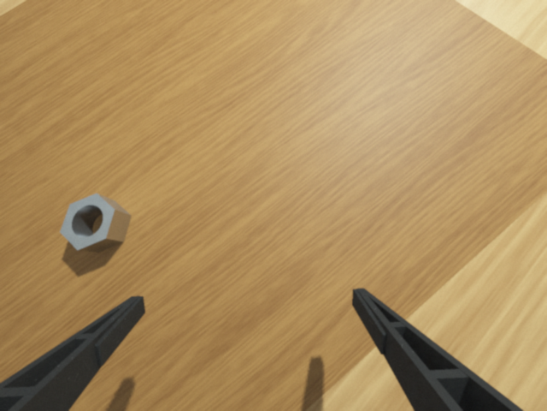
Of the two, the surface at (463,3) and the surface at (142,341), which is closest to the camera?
Between the surface at (463,3) and the surface at (142,341), the one closer to the camera is the surface at (142,341).

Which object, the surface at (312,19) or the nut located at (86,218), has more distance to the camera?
Checking the surface at (312,19) against the nut located at (86,218), the farther from the camera turns out to be the surface at (312,19).

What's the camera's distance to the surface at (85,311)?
The surface at (85,311) appears at a camera distance of 6.2 inches.

